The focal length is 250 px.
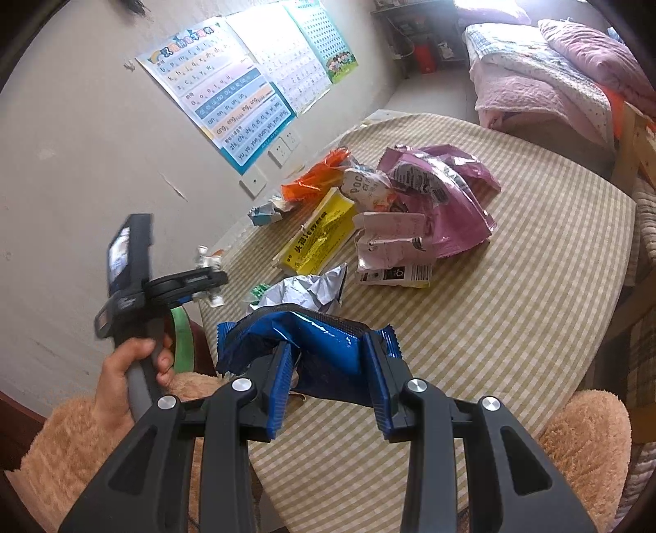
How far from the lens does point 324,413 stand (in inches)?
8.16

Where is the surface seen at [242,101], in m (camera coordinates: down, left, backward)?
(-0.616, 0.303, -0.700)

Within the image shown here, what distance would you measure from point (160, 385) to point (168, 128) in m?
0.70

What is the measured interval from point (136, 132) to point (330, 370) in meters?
0.76

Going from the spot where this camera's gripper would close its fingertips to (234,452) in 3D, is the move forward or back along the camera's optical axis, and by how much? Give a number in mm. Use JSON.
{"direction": "back", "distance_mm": 82}

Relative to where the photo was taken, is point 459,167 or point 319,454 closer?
point 319,454

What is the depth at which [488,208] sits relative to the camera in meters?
0.23

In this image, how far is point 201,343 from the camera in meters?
0.35

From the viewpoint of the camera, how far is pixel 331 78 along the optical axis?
102.7cm

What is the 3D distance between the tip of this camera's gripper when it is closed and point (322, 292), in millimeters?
100

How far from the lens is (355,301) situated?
256 mm

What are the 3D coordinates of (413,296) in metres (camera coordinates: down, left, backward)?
(0.019, -0.080, -0.228)

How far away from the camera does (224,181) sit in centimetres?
72.8

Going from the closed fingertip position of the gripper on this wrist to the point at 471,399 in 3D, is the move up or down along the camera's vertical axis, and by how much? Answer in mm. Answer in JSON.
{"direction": "down", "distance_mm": 59}

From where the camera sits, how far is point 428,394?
0.07 meters

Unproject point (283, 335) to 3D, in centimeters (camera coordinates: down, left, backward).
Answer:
(2.7, 2.0, -11.1)

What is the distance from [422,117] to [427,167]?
0.849ft

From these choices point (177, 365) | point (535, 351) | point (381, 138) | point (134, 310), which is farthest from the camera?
point (381, 138)

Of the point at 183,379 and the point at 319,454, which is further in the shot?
the point at 183,379

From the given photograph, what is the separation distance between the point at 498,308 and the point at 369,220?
0.15m

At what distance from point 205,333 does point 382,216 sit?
0.978 feet

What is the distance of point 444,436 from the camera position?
0.167 ft

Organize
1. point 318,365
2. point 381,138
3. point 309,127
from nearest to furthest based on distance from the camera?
point 318,365
point 381,138
point 309,127

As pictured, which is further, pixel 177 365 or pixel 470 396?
pixel 177 365

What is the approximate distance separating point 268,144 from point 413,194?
780mm

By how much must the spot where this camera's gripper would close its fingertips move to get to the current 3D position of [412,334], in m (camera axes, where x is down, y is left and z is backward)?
(0.015, -0.073, -0.081)

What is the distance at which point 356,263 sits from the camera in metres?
0.28
